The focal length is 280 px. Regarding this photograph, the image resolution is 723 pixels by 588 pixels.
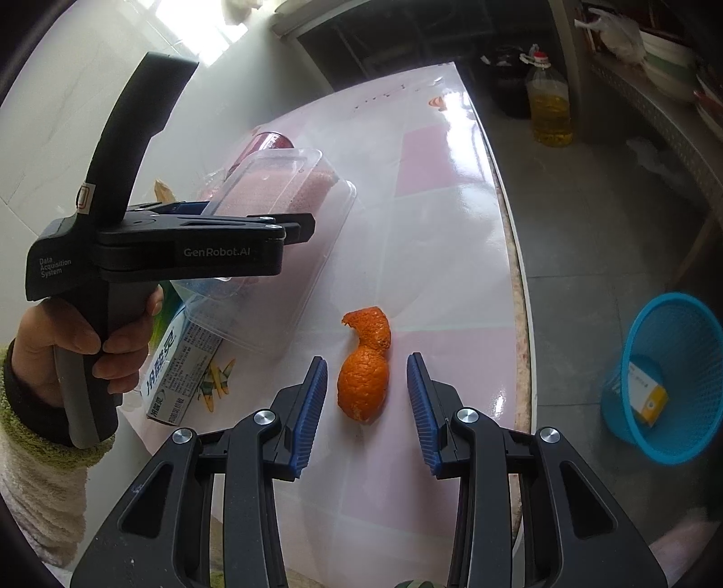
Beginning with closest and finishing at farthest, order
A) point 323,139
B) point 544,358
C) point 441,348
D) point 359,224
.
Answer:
point 441,348
point 359,224
point 323,139
point 544,358

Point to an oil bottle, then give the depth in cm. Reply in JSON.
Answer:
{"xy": [549, 109], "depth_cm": 59.9}

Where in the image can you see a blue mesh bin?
(669, 376)

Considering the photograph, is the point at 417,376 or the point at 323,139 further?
the point at 323,139

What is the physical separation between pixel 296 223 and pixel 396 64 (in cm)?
152.1

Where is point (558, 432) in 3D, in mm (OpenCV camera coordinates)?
(59, 42, 64)

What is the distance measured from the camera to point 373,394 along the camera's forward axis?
0.121 metres

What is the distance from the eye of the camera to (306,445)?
0.079 metres

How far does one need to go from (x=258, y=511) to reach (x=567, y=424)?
564 mm

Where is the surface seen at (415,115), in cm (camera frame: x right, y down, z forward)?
(4.9, -19.0, 24.4)

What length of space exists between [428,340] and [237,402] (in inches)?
5.48

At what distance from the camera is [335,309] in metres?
0.168

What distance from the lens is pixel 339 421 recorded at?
5.21 inches

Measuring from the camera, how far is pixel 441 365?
12.3 centimetres

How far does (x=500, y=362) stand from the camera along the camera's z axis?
0.111 meters

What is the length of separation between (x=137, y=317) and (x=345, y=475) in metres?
0.141

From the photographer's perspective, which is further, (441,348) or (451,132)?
(451,132)

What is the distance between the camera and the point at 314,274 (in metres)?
0.192

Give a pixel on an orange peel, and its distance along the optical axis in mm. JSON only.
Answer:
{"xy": [365, 367], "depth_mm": 126}

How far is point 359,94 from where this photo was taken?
0.372 meters

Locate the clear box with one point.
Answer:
(276, 190)
